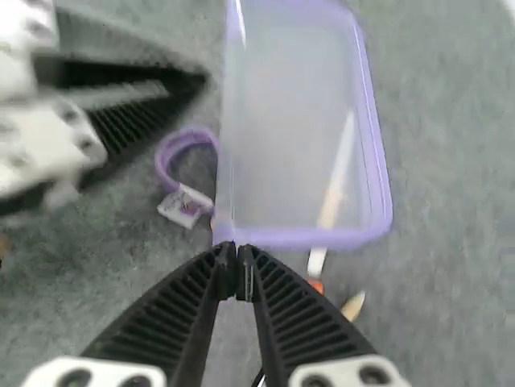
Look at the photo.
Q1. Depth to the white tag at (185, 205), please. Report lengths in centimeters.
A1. About 27 cm from the camera.

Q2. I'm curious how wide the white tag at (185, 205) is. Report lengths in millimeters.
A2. The white tag at (185, 205): about 29 mm.

